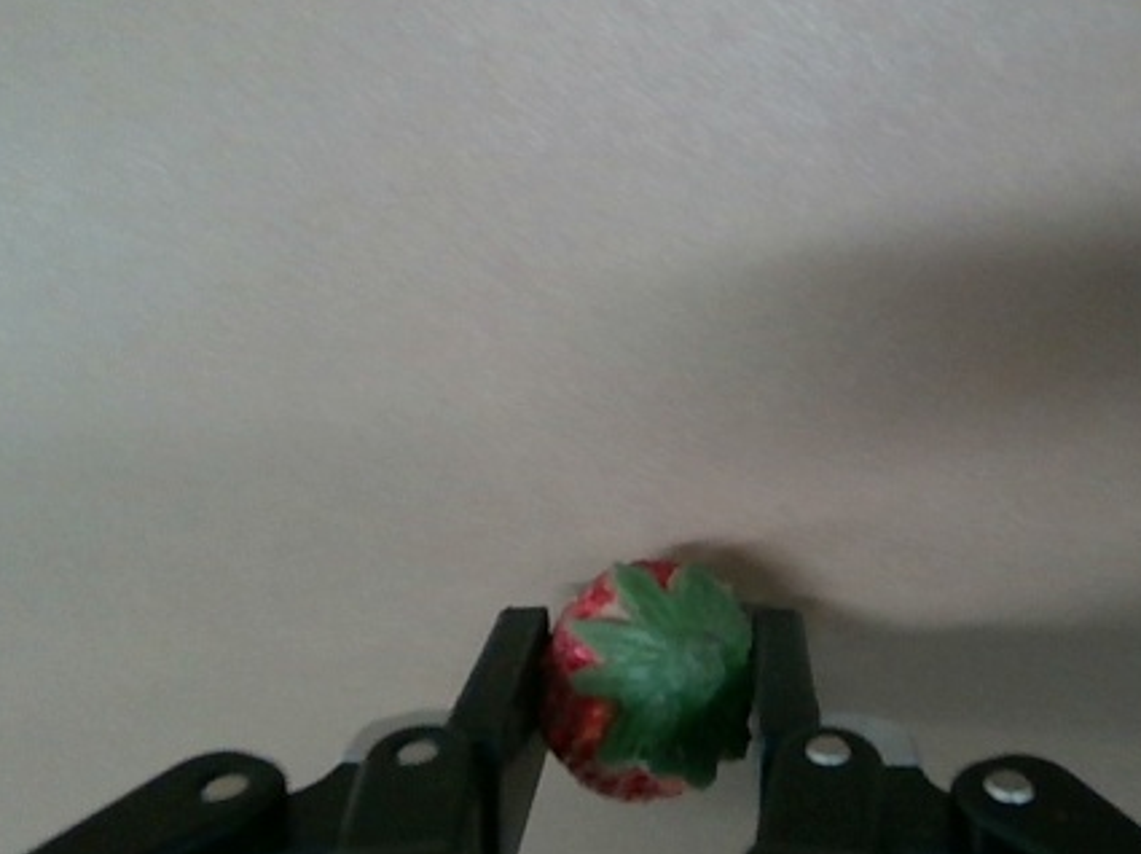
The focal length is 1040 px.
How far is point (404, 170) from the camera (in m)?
0.166
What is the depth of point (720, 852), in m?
0.167
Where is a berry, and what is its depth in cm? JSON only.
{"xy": [642, 683], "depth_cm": 13.8}
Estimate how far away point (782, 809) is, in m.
0.105
